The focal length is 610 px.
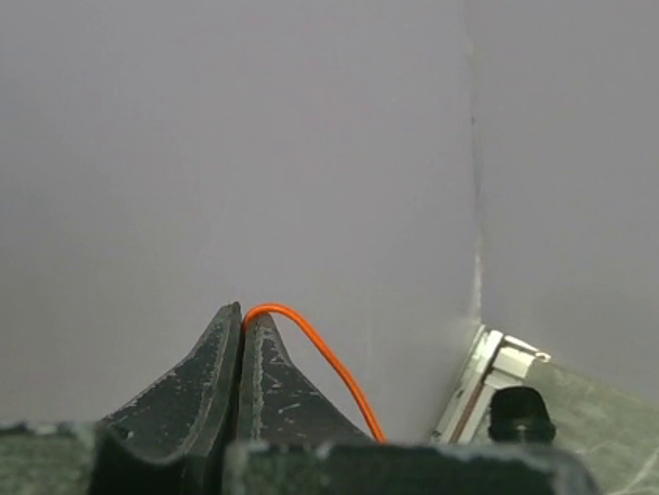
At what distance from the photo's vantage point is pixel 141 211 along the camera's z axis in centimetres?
18.8

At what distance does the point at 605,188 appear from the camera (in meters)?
0.383

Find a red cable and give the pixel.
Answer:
[316, 347]

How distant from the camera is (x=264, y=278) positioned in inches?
10.00

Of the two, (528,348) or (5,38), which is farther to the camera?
(528,348)

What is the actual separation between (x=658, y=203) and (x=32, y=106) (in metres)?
0.346

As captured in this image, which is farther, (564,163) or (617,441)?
(617,441)

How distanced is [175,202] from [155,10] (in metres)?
0.061

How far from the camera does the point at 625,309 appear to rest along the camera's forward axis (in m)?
0.458

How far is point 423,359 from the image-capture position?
0.459m

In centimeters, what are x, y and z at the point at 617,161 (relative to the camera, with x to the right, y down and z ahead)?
(16.3, -4.9, 36.2)

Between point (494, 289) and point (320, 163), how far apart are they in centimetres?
31.4

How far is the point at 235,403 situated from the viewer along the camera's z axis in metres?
0.089

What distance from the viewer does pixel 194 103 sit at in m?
0.192

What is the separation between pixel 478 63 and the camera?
1.173 ft

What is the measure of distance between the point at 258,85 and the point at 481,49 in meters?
0.183

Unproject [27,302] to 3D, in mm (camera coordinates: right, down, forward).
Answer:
(-84, 15, 164)

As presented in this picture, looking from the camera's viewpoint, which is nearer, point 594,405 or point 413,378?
point 413,378
